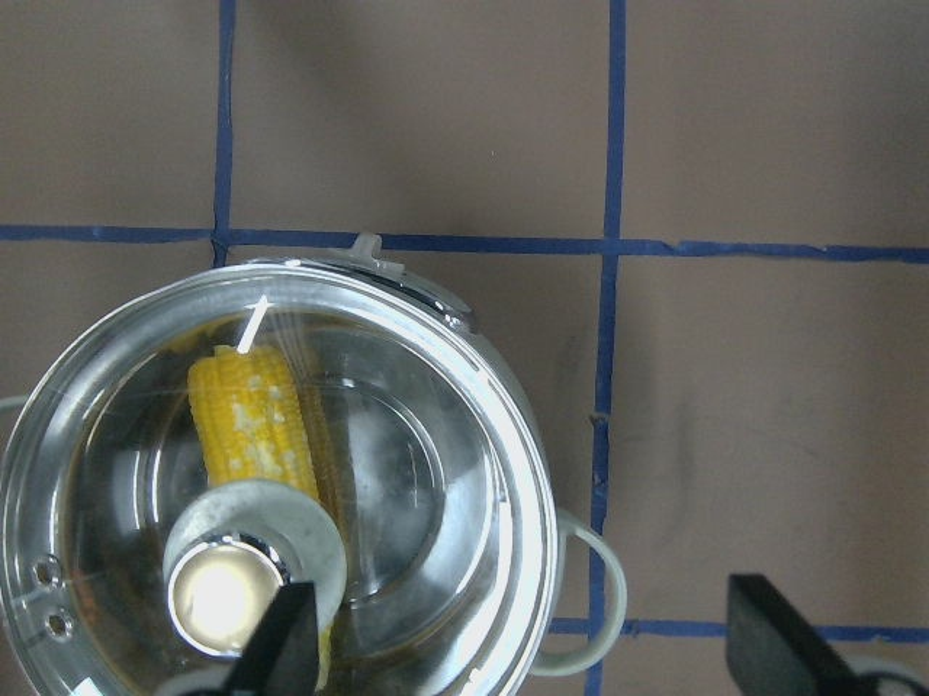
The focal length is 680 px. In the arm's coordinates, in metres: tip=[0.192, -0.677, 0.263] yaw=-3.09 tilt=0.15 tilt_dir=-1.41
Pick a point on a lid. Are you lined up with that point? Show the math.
Lid: at (433, 492)
Spot straight below the gripper: (501, 489)
Gap right in the picture: about -0.037 m
Gap up in the picture: about -0.015 m
Picture right, in the arm's axes = (cos(yaw), sin(yaw)) = (cos(-3.09), sin(-3.09)) = (-0.999, -0.052)
Picture up, in the arm's axes = (-sin(yaw), cos(yaw)) = (0.052, -0.999)
Move = gap right * picture right + gap up * picture up = -0.037 * (-0.999, -0.052) + (-0.015) * (0.052, -0.999) = (0.036, 0.017) m
New position = tip + move = (0.192, -0.677) + (0.036, 0.017) = (0.228, -0.660) m
Distance to move = sqrt(0.036^2 + 0.017^2) = 0.040 m
Lined up (within 0.02 m)? 0.040 >= 0.02, so no
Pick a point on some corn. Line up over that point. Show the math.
Corn: at (243, 392)
Spot straight below the gripper: (501, 489)
Gap right in the picture: about -0.123 m
Gap up in the picture: about 0.045 m
Picture right, in the arm's axes = (cos(yaw), sin(yaw)) = (cos(-3.09), sin(-3.09)) = (-0.999, -0.052)
Picture up, in the arm's axes = (-sin(yaw), cos(yaw)) = (0.052, -0.999)
Move = gap right * picture right + gap up * picture up = -0.123 * (-0.999, -0.052) + 0.045 * (0.052, -0.999) = (0.125, -0.039) m
New position = tip + move = (0.192, -0.677) + (0.125, -0.039) = (0.317, -0.716) m
Distance to move = sqrt(0.125^2 + (-0.039)^2) = 0.131 m
Lined up before the move (within 0.02 m)? 0.131 >= 0.02, so no
